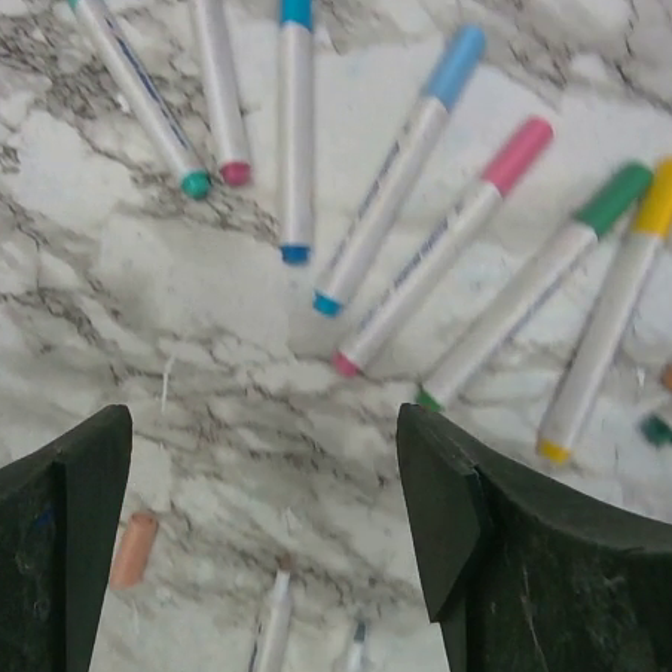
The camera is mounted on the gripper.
Which way should the teal cap at column 626, row 185 slide to get farther from the centre of the photo, left or right?
right

Would the teal cap at column 626, row 185 be left of centre in a horizontally flipped copy of this image?
yes

